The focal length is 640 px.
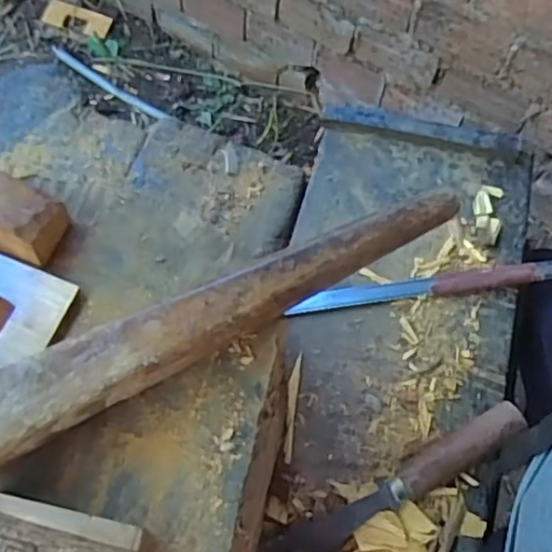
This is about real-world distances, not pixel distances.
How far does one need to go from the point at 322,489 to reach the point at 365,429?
6.9 centimetres

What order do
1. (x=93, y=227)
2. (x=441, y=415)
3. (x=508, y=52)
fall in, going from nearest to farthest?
(x=93, y=227)
(x=441, y=415)
(x=508, y=52)

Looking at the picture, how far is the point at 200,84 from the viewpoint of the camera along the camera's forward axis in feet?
5.080

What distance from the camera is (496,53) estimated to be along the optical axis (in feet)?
3.621

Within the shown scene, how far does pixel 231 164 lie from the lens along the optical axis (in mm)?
751

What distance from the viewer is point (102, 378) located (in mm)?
396

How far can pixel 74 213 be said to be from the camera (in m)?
0.495

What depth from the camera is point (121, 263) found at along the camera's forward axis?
0.481m

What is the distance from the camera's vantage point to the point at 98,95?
4.944 ft

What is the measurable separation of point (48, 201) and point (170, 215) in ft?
0.303

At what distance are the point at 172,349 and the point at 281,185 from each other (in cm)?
37.7

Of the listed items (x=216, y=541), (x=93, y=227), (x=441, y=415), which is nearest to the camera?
(x=216, y=541)

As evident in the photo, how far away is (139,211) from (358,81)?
0.996 m

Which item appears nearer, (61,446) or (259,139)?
(61,446)

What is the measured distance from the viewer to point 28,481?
0.410 m

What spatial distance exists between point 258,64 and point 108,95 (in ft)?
1.219

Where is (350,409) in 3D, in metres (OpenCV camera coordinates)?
(0.071, 0.129, 0.630)

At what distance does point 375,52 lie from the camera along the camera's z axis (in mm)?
1259

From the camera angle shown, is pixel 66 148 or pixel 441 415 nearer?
pixel 441 415

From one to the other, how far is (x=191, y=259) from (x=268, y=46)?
1.080 meters

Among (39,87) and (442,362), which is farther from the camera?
(39,87)

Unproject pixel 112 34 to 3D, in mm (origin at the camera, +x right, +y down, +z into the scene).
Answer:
(-418, -618, 1572)

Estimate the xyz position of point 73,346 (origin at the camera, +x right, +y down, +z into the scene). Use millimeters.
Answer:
(-129, 45, 401)
